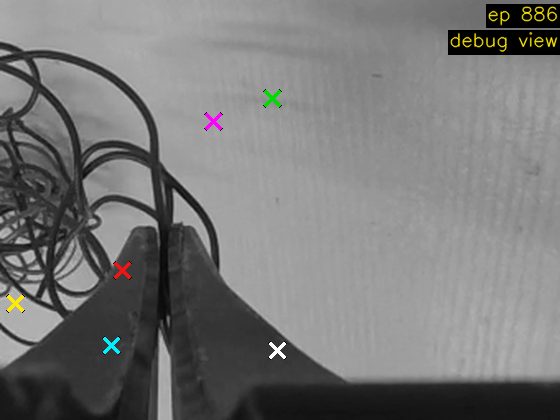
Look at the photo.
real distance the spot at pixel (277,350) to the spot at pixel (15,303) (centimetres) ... 28.8
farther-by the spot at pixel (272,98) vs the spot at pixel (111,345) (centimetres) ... 12.6
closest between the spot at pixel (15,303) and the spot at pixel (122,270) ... spot at pixel (122,270)
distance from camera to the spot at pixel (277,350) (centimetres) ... 8.4
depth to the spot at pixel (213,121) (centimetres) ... 22.3
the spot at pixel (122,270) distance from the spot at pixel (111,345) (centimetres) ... 3.0
